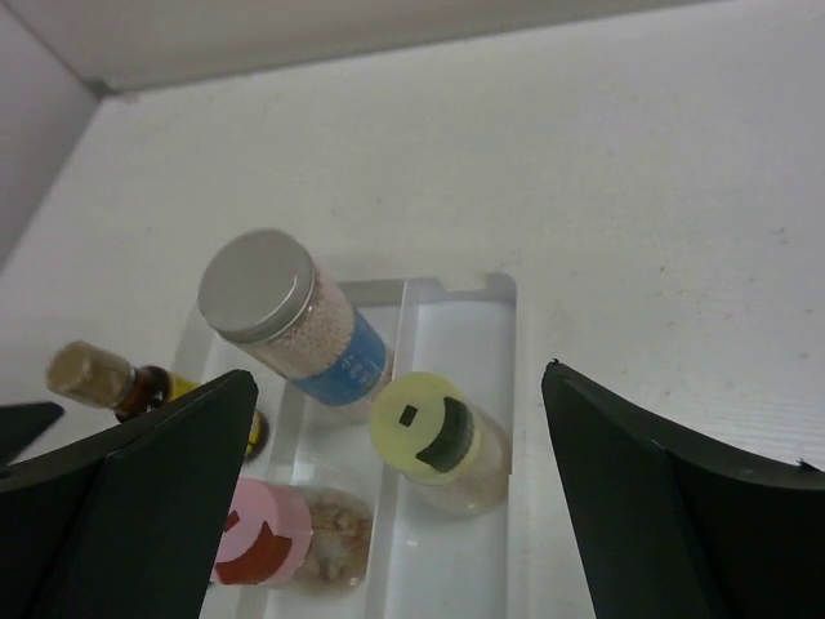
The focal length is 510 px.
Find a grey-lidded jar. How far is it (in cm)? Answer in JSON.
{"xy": [264, 295], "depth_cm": 23.6}
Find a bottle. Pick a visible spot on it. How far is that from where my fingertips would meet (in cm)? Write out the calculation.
Where the fingertips would meet: at (397, 380), depth: about 14.9 cm
Bottle: at (431, 435), depth: about 21.9 cm
Forward = object depth - fingertip depth = 21.9 - 14.9 = 7.0 cm
Right of the fingertips: about 1.2 cm
Down from the fingertips: about 3.3 cm
Distance = sqrt(forward^2 + right^2 + down^2) = sqrt(7.0^2 + 1.2^2 + 3.3^2) = 7.8 cm
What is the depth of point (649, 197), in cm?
37.1
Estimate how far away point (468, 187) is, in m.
0.426
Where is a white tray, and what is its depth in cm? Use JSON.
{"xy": [436, 566], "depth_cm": 29.9}
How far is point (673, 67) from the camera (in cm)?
41.9
